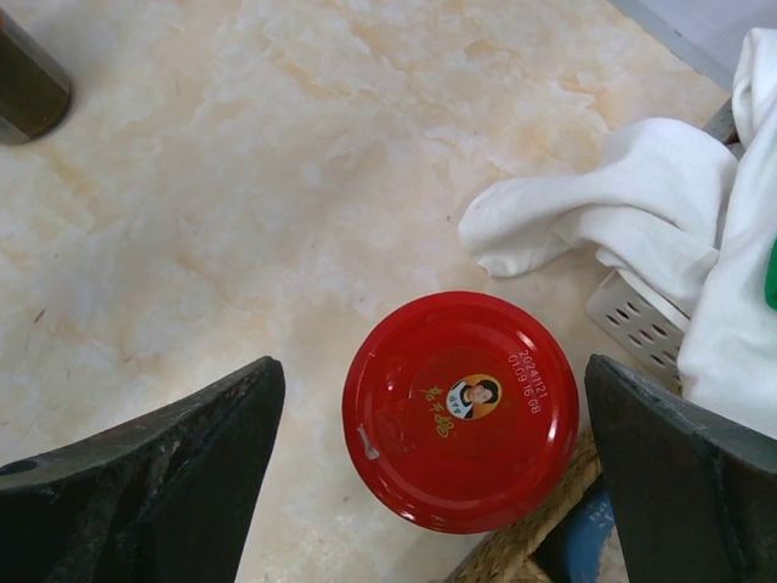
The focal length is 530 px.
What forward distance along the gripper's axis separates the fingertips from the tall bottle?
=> ~0.178 m
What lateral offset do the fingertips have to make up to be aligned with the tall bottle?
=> left: 0.227 m
